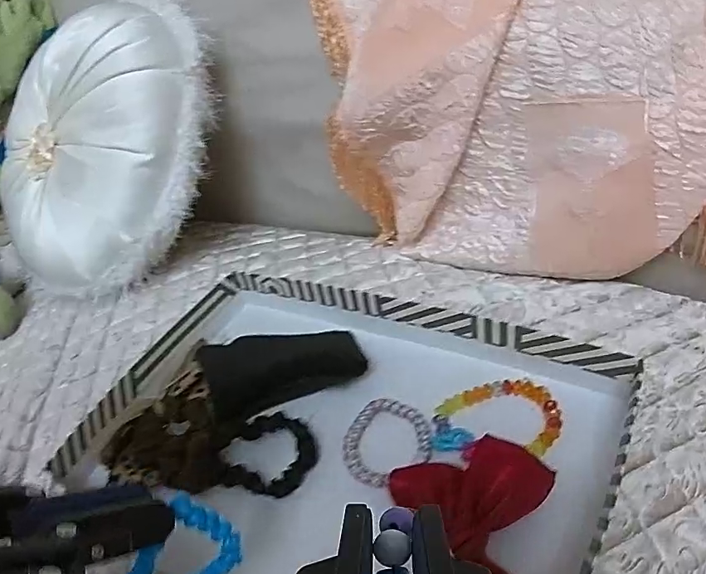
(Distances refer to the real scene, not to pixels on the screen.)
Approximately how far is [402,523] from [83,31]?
55.8 centimetres

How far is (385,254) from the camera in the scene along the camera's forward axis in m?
0.44

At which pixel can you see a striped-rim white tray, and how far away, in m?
(613,475), 0.196 m

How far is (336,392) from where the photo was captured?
0.31m

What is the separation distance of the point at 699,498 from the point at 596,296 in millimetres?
172

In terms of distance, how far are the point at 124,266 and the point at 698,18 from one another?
0.50m

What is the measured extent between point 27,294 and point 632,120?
664 mm

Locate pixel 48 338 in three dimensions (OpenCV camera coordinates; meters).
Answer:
(-0.319, 0.039, 0.468)

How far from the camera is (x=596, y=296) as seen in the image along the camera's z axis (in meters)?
0.34

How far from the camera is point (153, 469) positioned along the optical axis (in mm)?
275

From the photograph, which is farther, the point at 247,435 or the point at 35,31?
the point at 35,31

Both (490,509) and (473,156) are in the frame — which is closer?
(490,509)

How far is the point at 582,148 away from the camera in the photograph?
30.4 cm

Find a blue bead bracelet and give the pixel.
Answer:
[186, 558]

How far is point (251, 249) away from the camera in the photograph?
0.52 meters

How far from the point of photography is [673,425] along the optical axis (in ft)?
0.77

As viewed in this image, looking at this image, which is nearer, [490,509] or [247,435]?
[490,509]

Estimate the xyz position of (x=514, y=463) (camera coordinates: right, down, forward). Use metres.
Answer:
(0.074, 0.079, 0.215)

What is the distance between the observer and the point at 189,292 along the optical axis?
0.46 metres
